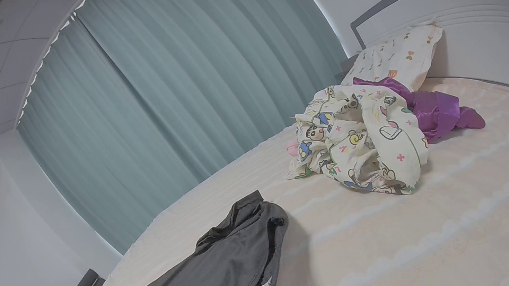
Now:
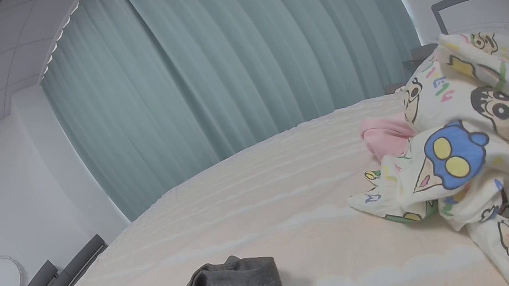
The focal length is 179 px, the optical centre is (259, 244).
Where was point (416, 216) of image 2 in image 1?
[303, 174]
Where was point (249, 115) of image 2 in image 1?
[217, 141]
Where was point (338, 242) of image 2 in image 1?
[279, 190]
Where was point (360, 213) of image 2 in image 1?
[286, 181]
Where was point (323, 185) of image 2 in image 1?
[274, 176]
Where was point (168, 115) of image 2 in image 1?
[148, 150]
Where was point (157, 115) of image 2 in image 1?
[137, 150]
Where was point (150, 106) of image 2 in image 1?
[129, 143]
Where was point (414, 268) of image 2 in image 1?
[301, 186]
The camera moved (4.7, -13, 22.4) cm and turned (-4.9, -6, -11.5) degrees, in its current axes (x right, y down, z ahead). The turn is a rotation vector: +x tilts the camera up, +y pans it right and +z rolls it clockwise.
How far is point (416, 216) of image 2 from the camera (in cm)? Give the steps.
In image 1: (303, 174)
Lens distortion: too large to triangulate
Depth by eye ≈ 9.6 cm
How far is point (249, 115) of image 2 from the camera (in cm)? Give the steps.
In image 1: (217, 141)
Lens distortion: too large to triangulate
Depth by eye ≈ 108.5 cm
